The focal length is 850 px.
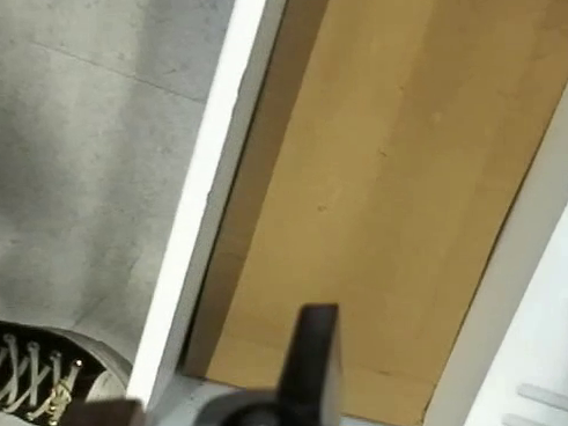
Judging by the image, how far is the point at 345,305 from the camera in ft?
1.599

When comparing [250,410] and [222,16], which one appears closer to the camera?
[250,410]

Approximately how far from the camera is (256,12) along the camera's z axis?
362mm

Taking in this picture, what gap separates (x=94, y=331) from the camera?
1.105 meters

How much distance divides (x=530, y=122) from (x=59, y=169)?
0.711 meters

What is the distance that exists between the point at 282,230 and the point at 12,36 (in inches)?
24.65

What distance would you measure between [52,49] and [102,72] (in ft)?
0.186

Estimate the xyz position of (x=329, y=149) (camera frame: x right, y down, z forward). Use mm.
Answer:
(25, -34, 456)

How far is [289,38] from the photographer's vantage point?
0.436 m

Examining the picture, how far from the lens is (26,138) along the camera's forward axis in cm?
103.4

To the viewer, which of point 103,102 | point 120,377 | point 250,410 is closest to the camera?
point 250,410

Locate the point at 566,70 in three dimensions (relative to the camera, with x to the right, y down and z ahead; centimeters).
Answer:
(14.8, -7.6, 43.2)

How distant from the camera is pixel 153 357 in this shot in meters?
0.433

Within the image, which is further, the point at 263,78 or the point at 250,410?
the point at 263,78

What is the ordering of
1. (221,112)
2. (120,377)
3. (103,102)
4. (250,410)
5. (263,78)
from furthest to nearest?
(103,102) > (120,377) > (263,78) > (221,112) > (250,410)

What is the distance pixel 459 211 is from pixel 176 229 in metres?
0.156

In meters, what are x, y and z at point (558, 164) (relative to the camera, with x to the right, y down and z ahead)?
(0.129, -0.023, 0.389)

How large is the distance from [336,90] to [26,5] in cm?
63.0

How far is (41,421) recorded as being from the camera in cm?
88.2

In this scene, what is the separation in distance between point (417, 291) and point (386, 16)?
15.4cm

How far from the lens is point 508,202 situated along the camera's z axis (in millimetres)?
458

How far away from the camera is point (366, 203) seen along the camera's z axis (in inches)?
18.30

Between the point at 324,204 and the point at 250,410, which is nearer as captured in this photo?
the point at 250,410
